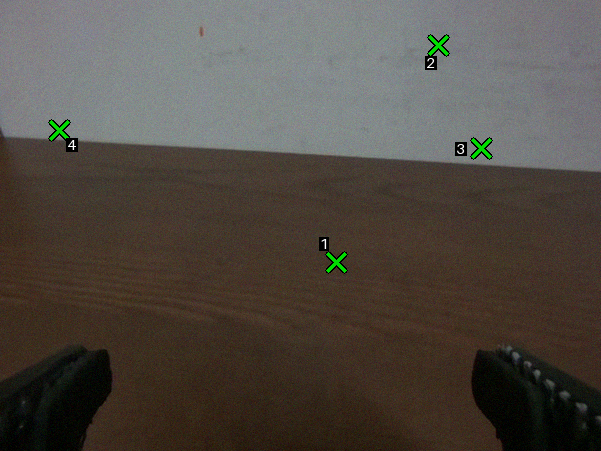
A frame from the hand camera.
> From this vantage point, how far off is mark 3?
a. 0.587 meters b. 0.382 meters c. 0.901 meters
a. 0.587 meters
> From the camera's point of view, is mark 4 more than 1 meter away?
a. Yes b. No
b. No
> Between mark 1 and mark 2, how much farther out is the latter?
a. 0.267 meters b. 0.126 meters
b. 0.126 meters
